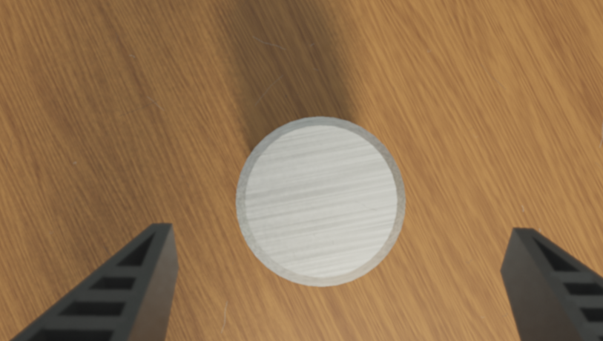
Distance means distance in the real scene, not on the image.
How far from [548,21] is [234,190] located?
8.45 inches

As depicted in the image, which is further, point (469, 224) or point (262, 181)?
point (469, 224)

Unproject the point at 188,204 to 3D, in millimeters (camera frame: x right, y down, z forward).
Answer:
(-67, 20, 342)

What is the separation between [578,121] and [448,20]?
3.88 inches

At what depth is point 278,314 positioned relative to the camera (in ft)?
1.109

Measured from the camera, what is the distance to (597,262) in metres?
0.341

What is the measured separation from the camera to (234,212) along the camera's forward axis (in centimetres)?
34.2

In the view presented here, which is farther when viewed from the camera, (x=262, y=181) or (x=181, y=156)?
(x=181, y=156)

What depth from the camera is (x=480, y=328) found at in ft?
1.110

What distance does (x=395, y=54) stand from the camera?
34.8 centimetres

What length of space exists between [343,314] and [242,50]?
0.552ft

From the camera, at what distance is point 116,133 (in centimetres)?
34.4

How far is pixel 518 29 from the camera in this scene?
350mm

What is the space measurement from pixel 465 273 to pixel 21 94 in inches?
11.19

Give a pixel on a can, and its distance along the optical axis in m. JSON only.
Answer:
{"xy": [320, 201], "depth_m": 0.221}

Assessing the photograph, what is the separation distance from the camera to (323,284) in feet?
0.727

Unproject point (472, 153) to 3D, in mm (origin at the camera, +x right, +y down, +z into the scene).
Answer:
(101, -10, 345)
